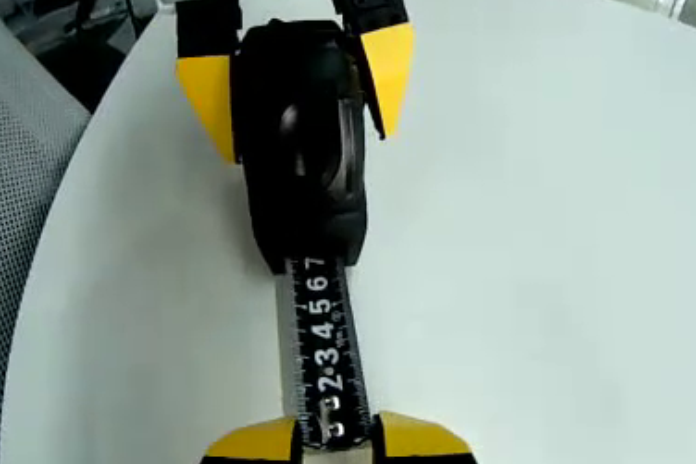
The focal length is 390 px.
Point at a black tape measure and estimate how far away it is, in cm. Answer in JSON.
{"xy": [328, 376], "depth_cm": 12.1}
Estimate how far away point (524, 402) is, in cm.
13.0
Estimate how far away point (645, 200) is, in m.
0.190
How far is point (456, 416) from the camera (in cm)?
12.9
